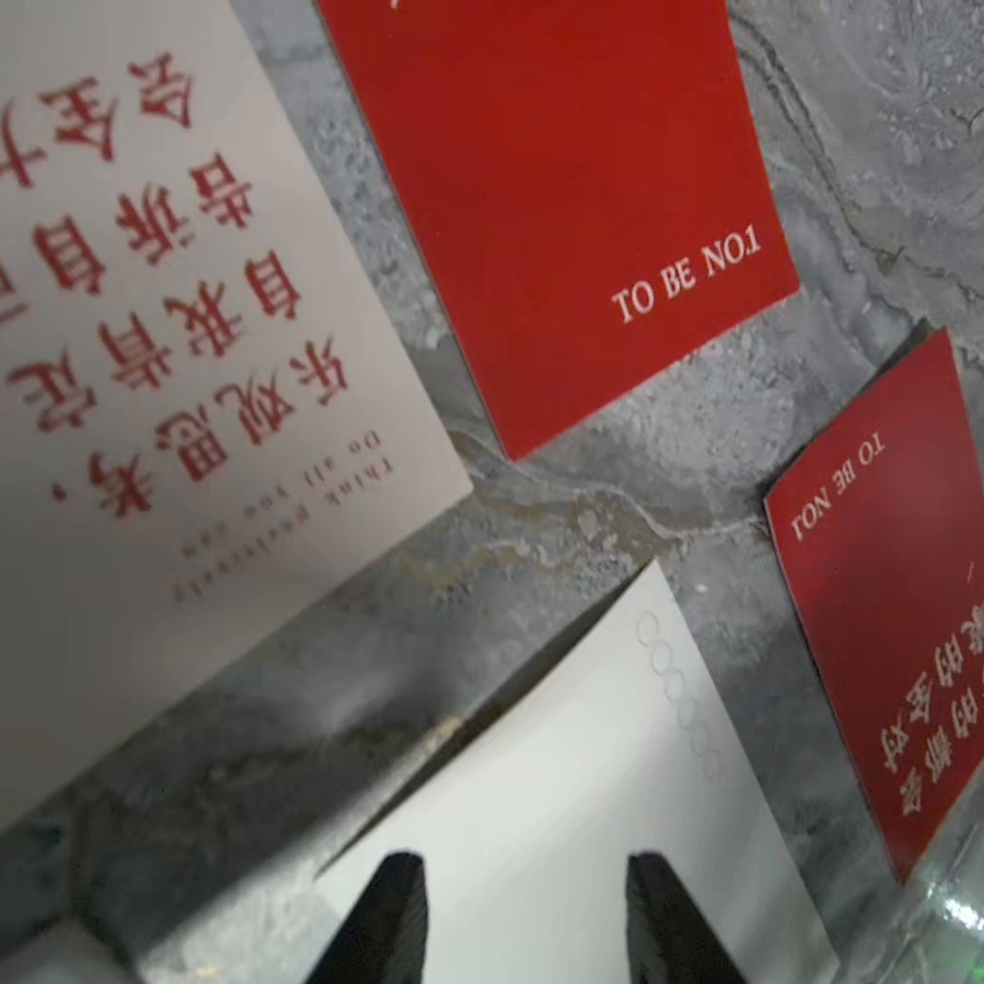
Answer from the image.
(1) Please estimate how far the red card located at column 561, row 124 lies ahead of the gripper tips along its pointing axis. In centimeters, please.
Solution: Around 8.6 cm forward.
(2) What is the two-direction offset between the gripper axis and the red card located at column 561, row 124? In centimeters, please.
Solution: The gripper should go 0.6 cm right and 10.0 cm up.
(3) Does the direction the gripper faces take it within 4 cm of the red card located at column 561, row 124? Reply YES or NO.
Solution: NO
